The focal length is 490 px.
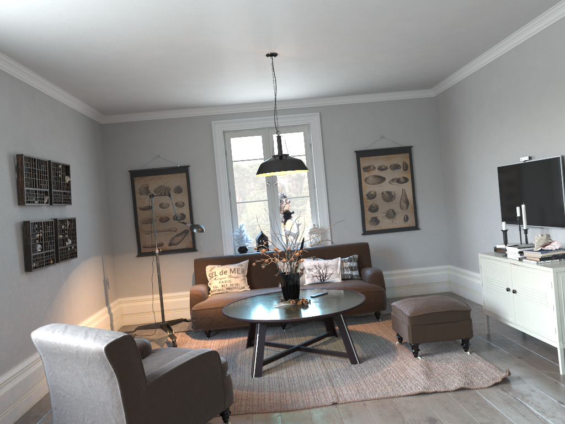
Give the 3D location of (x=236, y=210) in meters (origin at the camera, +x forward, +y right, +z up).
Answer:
(6.54, -0.61, -0.02)

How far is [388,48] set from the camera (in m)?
4.55

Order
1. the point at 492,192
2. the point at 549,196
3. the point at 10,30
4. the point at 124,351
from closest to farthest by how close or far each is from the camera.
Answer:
the point at 124,351 → the point at 10,30 → the point at 549,196 → the point at 492,192

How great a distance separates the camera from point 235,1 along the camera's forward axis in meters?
3.22

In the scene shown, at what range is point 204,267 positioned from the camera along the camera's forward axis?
5.87 m

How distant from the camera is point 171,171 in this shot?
252 inches

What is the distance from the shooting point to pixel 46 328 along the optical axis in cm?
285

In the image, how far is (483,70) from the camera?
17.2 feet

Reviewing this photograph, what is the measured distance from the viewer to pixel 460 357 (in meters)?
3.95

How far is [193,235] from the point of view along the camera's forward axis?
6.44 m

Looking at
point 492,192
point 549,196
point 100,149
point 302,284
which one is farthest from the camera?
point 100,149

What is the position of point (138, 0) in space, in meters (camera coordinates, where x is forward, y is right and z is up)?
(3.06, -0.90, 1.31)

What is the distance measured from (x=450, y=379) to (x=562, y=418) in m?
0.81

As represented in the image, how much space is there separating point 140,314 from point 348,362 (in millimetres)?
3332

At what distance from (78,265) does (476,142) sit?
4.57 m

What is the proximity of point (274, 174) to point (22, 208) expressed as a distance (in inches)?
86.0

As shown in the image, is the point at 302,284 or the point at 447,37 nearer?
the point at 447,37

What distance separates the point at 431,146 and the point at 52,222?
4.76m

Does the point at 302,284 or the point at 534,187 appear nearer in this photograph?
the point at 534,187

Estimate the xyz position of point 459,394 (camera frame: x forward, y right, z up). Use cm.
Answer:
(329, 119, -125)

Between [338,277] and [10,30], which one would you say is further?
[338,277]

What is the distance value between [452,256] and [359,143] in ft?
6.42

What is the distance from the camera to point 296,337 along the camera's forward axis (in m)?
5.01
